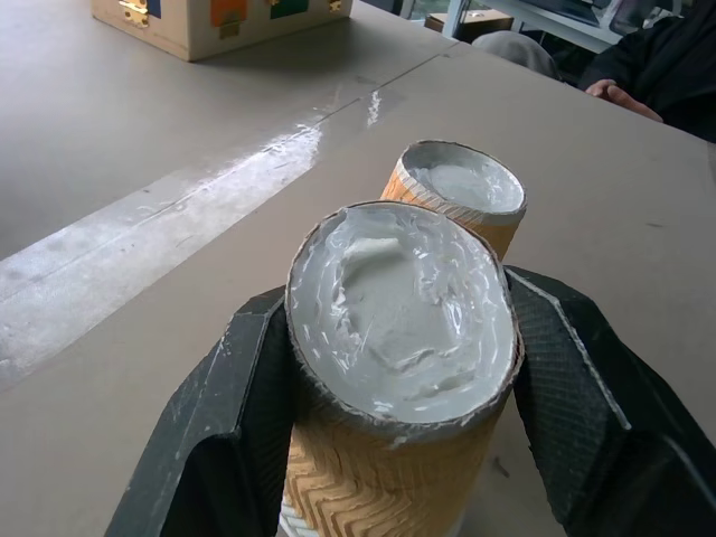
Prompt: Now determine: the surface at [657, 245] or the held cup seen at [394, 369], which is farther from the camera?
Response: surface at [657, 245]

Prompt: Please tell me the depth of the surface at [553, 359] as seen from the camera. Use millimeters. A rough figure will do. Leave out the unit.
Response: 74

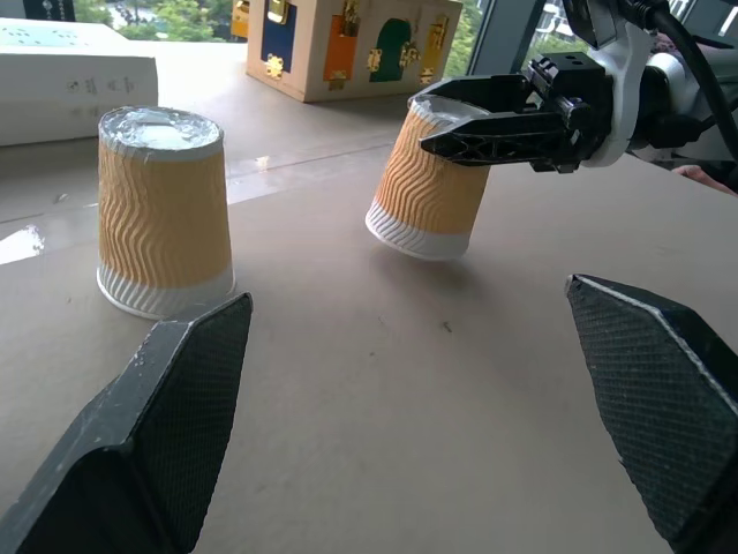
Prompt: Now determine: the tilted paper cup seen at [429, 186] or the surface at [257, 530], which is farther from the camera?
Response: tilted paper cup seen at [429, 186]

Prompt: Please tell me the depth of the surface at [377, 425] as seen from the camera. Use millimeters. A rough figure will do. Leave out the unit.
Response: 203

